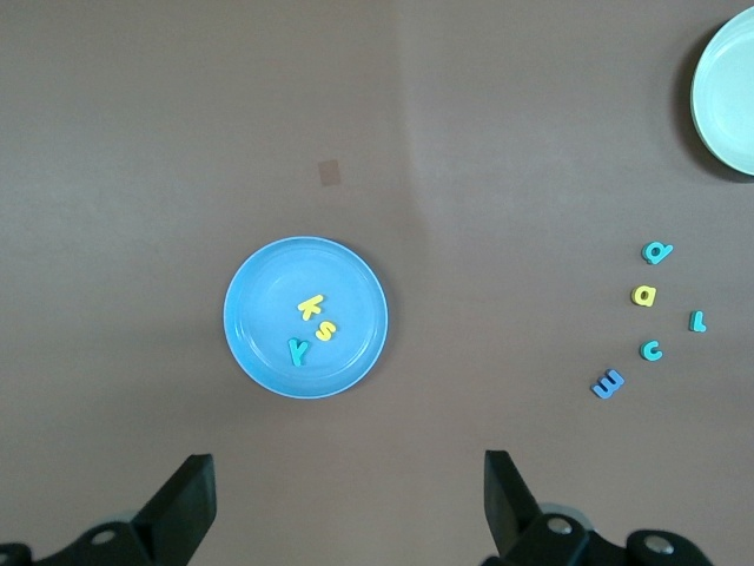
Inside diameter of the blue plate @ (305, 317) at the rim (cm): 19
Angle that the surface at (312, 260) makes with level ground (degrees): 10
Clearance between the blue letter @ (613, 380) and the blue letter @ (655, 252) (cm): 14
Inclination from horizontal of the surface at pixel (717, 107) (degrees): 4
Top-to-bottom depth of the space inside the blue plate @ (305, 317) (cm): 2
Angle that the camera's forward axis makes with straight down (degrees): 5
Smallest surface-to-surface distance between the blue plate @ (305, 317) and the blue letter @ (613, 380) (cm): 27
